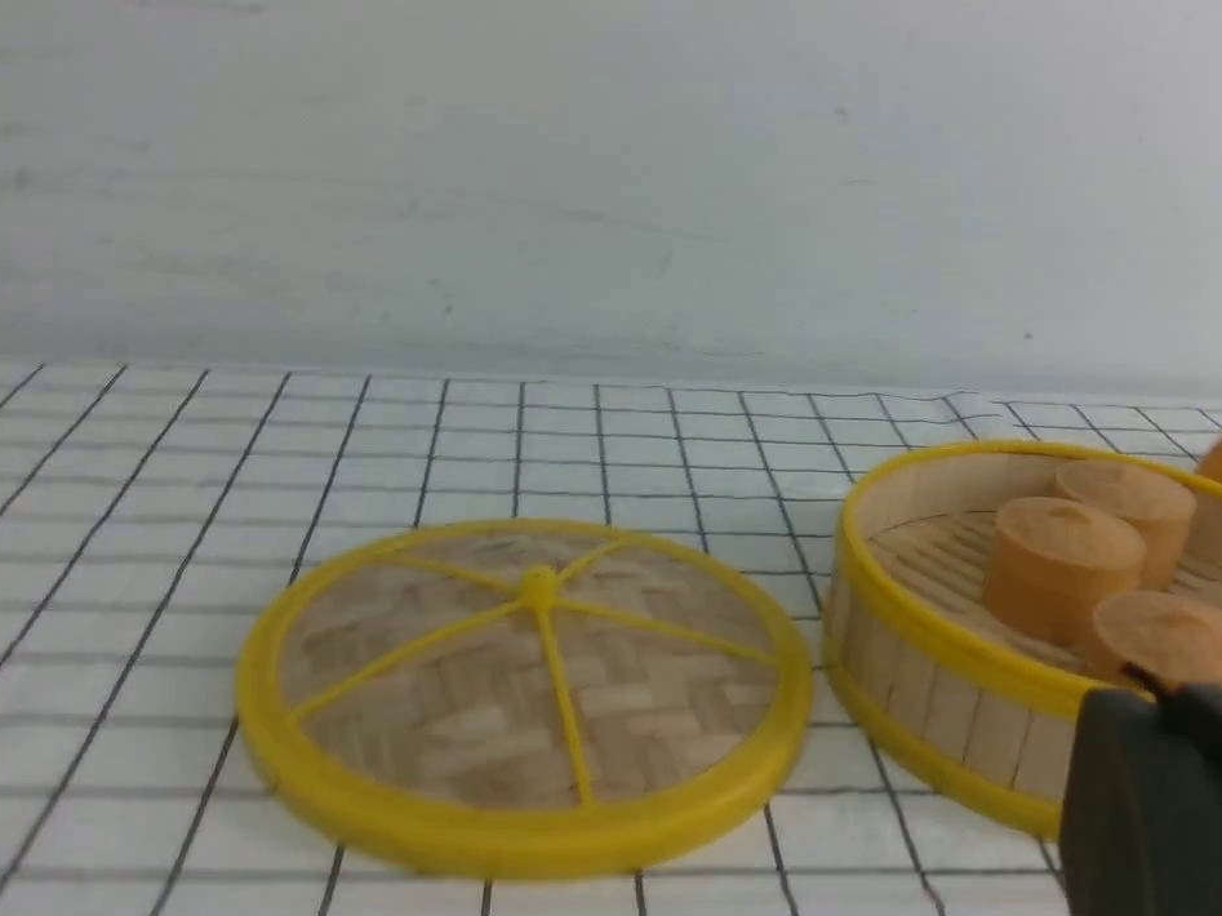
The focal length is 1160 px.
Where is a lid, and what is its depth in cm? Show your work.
Location: (525, 694)
Edges: (238, 699), (812, 699)
Apparent size = 812 - 238 = 574 px
Physical size ≈ 21.4 cm
Distance from the camera = focal length × physical size / apparent size = 1160 × 21.4 / 574 = 43.2 cm
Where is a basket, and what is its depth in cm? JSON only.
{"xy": [949, 696], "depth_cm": 42.7}
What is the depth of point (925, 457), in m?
0.56
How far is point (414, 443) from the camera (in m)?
0.67
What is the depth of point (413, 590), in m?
0.47
